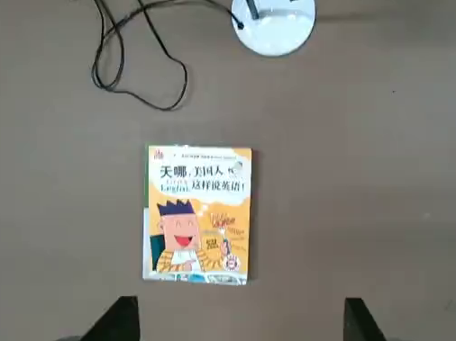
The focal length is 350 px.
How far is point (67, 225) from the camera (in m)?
0.635
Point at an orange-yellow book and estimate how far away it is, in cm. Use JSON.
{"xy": [198, 214], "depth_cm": 60.3}
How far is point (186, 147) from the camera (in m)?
0.590
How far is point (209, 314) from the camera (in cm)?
64.7
